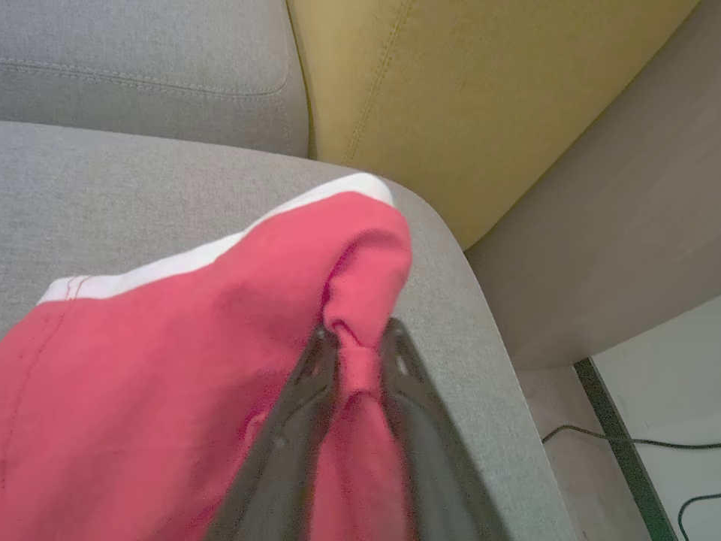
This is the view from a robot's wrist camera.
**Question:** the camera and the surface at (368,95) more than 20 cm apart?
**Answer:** Yes.

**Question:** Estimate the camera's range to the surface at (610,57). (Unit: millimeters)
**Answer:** 374 mm.

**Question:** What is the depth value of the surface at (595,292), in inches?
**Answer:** 18.8 in.

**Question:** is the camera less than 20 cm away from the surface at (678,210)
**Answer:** No.

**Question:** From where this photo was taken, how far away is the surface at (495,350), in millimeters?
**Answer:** 275 mm.

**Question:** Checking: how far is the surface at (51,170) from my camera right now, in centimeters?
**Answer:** 22.8 cm.

